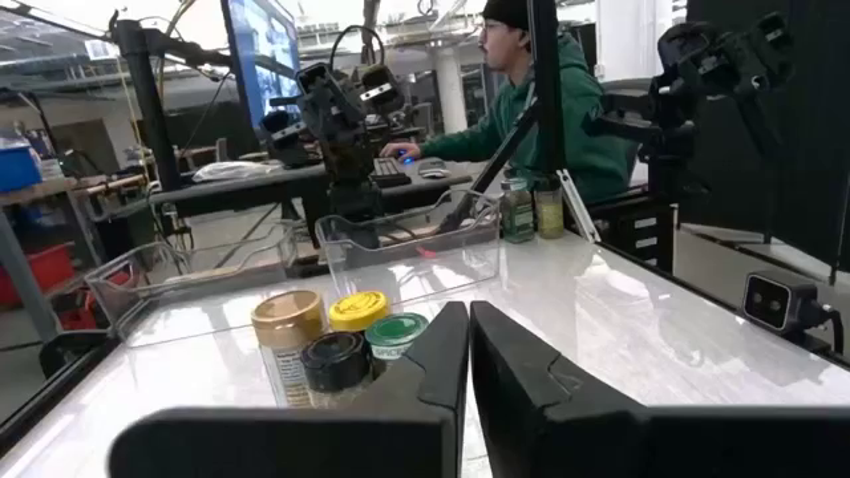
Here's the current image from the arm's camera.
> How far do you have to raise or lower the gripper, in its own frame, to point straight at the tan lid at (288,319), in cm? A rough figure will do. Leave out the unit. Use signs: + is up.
-11
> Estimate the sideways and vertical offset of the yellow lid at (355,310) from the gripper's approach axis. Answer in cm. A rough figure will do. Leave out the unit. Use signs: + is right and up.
-7, -11
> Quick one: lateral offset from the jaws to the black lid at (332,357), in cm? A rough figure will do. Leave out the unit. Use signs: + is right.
-7
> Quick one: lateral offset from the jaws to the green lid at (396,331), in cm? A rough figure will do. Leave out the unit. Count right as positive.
-3
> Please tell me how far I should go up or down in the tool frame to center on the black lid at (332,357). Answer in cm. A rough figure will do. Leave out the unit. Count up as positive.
-11
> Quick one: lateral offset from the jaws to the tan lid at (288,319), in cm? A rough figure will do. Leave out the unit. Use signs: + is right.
-12
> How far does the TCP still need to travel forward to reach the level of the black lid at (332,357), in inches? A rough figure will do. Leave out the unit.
6
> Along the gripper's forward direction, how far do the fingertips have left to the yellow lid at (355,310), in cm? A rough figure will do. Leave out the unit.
20
